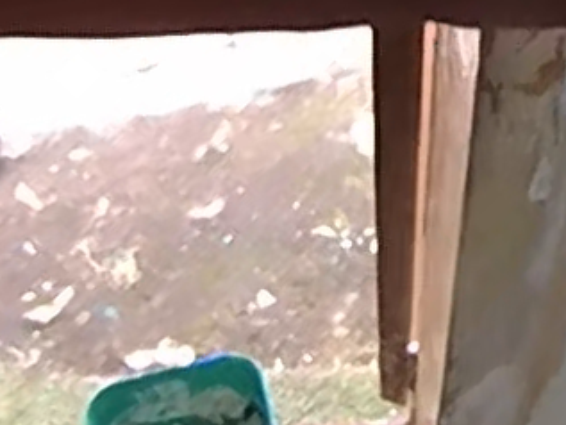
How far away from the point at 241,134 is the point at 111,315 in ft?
1.149

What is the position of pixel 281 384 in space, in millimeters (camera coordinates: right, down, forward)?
(-1, 230, 1456)

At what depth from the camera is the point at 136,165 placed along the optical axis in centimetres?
172.2

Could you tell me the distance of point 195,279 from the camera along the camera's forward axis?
5.170 ft

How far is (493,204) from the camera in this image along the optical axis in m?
0.429

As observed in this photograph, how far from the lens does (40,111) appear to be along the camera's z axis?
1758 mm

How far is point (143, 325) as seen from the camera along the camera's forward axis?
1551 millimetres

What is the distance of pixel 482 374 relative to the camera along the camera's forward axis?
0.578 meters

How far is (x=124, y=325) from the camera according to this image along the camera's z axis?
1.557 m

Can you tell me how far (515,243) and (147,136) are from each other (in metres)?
1.322

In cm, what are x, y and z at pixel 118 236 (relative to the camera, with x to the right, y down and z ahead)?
(-23.5, 3.6, 164.3)

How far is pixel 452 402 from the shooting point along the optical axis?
60.8 centimetres

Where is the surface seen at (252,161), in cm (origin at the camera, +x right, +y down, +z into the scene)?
(-4.3, -7.7, 168.7)

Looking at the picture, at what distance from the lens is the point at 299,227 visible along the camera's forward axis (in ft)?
5.238

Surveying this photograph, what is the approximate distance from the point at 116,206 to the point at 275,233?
251 mm

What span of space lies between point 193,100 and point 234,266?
0.316 metres
